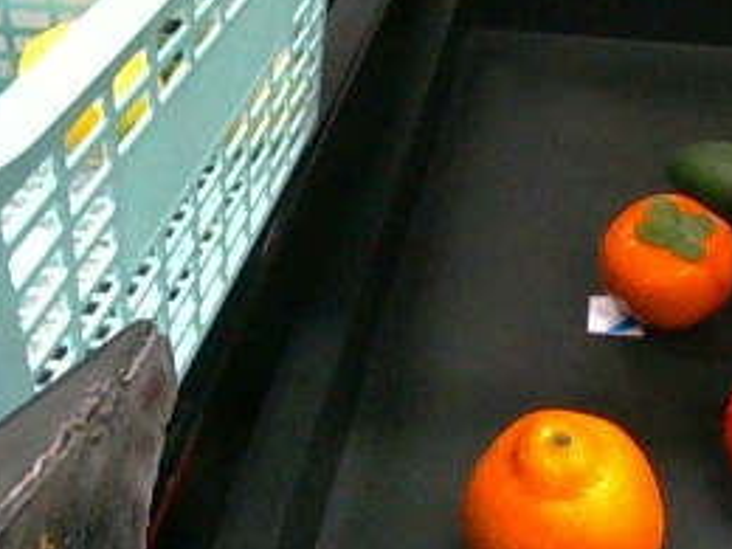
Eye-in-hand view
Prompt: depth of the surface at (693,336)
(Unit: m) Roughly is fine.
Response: 0.69 metres

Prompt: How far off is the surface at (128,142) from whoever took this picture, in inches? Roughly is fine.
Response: 13 inches

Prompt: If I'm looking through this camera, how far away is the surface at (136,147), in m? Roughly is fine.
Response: 0.34 metres

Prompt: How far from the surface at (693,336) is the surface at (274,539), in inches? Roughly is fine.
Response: 12 inches

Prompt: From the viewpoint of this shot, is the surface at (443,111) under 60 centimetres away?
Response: no

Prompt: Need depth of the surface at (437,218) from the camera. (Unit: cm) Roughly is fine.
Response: 81 centimetres

